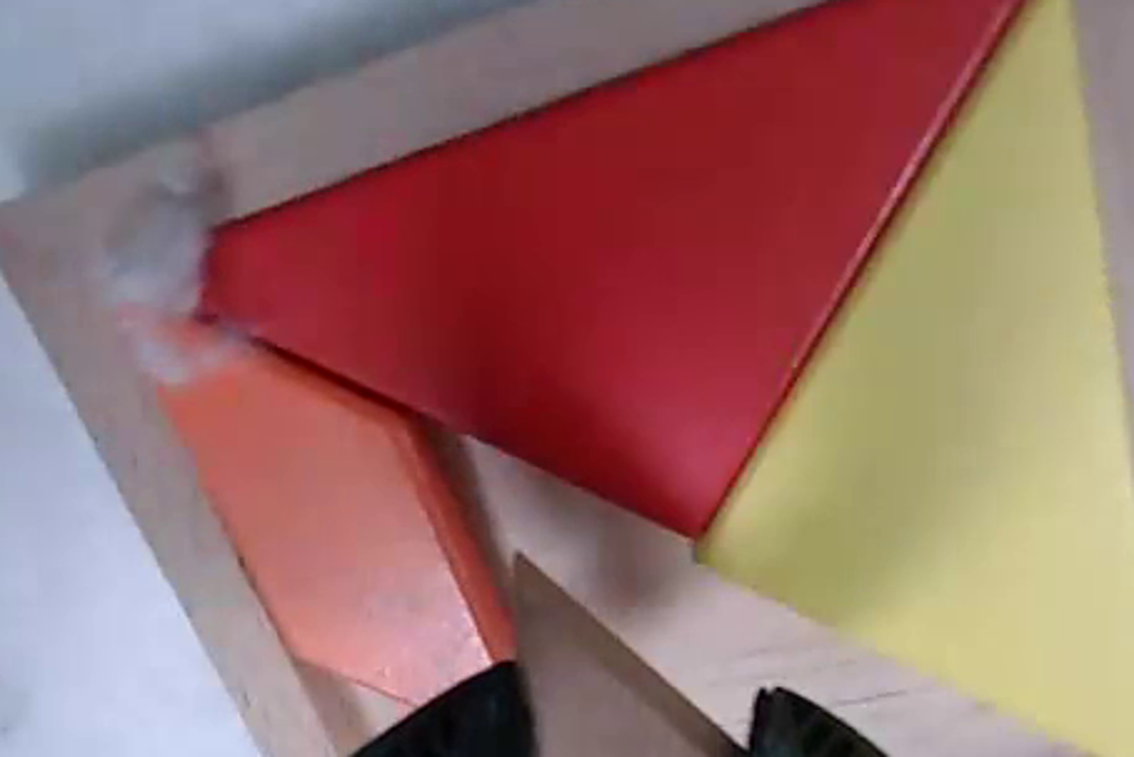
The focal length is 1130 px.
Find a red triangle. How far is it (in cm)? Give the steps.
Position in the image: (600, 283)
Endpoints: (614, 84), (749, 449)
Span in the image = √((749 - 614)² + (449 - 84)²) = 389 px
True span ≈ 4.3 cm
Depth = focal length · true span / span in the image = 1130 · 4.3 / 389 = 12.5 cm
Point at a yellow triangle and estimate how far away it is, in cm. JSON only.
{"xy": [932, 500], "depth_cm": 13.4}
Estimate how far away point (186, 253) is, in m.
0.12
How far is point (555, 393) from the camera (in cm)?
12.8
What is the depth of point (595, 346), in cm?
12.6
